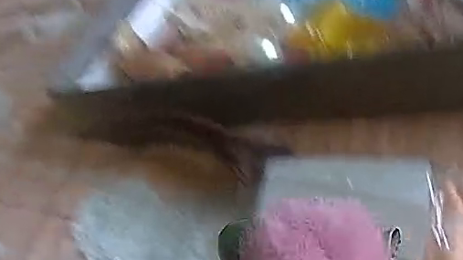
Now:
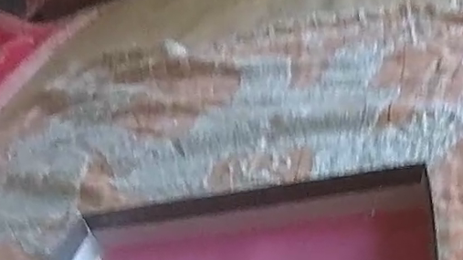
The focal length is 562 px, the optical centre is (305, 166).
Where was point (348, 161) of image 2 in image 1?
out of view
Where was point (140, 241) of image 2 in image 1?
out of view
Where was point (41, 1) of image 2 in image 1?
out of view
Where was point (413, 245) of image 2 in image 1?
out of view
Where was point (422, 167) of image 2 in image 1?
out of view
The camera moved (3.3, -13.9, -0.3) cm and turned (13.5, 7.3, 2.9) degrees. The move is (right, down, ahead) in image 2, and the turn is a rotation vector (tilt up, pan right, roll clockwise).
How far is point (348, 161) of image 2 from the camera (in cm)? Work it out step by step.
In image 1: out of view, so can't triangulate
Depth by eye: about 48.8 cm
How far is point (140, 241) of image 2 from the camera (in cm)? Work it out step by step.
In image 1: out of view, so can't triangulate
Depth by eye: about 46.4 cm
